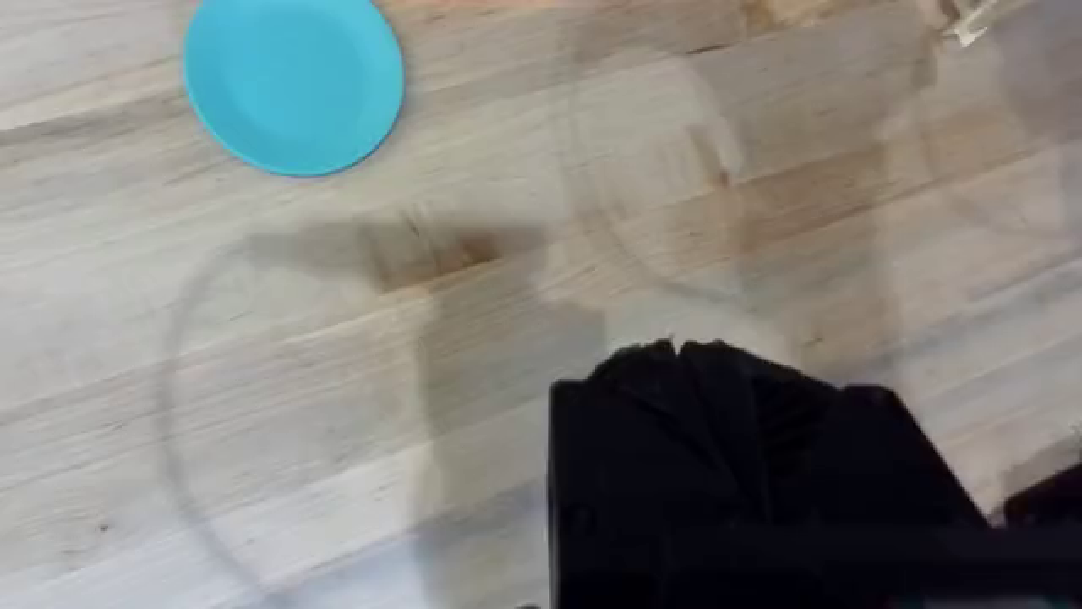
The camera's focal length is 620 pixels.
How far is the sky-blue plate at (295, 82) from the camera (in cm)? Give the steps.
True size ≈ 11.3 cm
Opposite edges: (186, 87), (403, 87)
Size in pixels = 403 − 186 = 217 px
Distance from the camera = focal length × true size ÷ size in pixels = 620 × 11.3 ÷ 217 = 32.3 cm
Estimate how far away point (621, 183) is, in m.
0.39
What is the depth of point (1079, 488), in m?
0.47
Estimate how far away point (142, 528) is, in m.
0.33
